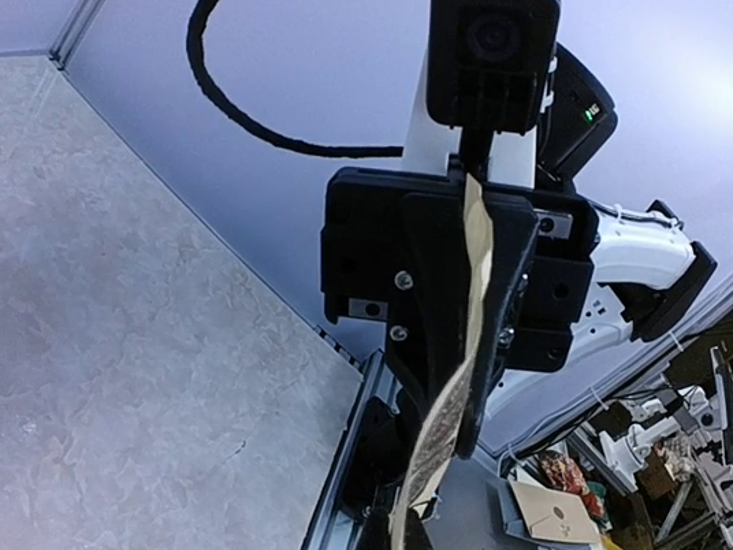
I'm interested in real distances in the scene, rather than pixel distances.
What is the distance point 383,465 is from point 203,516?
23.1 cm

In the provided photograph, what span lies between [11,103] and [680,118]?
87.3cm

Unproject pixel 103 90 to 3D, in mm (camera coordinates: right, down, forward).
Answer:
(-432, -302, 674)

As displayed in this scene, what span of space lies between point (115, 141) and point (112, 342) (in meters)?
0.340

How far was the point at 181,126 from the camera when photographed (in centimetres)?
67.1

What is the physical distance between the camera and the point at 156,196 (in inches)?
23.38

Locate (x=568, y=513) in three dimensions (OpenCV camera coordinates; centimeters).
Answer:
(34.4, 40.9, 71.0)

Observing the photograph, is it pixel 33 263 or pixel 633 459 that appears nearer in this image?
pixel 33 263

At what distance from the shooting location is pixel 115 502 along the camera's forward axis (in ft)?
0.993

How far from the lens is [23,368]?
314mm

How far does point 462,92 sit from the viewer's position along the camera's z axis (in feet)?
0.434

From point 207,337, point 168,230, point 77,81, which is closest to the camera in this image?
point 207,337

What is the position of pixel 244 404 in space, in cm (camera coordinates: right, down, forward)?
(-12.6, 13.2, 47.5)

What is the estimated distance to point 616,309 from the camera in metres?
0.430

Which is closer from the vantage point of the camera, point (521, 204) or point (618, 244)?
point (521, 204)

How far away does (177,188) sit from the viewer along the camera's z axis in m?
0.704

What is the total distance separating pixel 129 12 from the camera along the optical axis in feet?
2.043

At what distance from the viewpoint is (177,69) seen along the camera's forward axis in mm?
641

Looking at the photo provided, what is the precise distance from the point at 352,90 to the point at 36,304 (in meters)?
0.455

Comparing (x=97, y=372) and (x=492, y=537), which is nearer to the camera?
(x=97, y=372)

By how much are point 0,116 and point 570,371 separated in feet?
2.836

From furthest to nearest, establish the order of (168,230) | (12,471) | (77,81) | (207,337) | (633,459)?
(633,459), (77,81), (168,230), (207,337), (12,471)

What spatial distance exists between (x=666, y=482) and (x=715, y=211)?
2.704 metres
